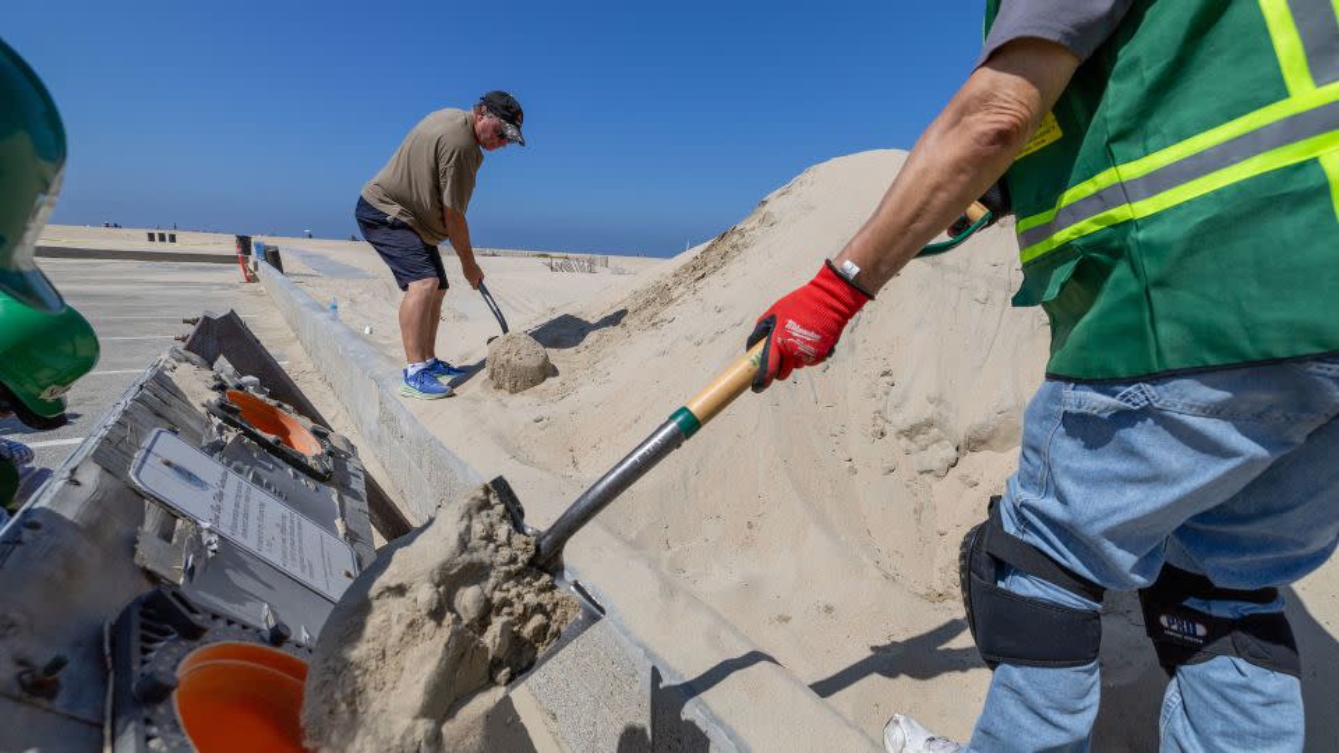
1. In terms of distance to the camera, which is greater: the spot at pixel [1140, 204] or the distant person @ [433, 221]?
The distant person @ [433, 221].
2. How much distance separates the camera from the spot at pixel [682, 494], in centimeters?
Approx. 259.2 cm.
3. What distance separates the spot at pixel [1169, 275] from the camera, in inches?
Approx. 48.5 in.
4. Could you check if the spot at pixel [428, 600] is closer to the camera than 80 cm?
No.
